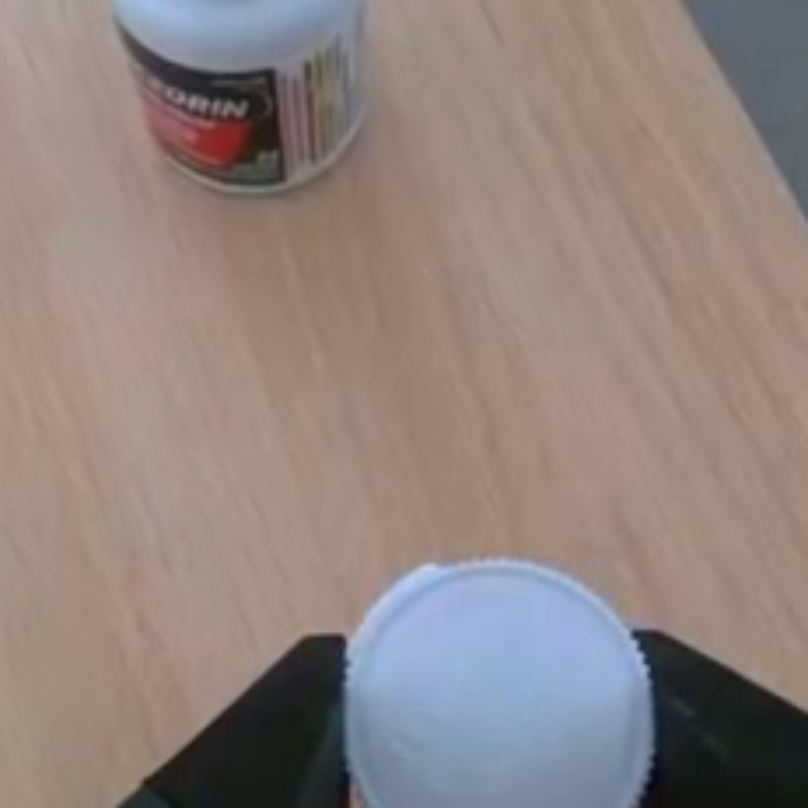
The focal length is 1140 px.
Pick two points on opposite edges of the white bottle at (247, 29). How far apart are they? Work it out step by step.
Actual size ~ 3.1 cm
Opposite edges: (124, 29), (358, 29)
Size in pixels = 358 - 124 = 234 px
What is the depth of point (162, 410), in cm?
16.5
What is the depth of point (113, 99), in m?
0.180
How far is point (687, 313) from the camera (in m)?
0.170
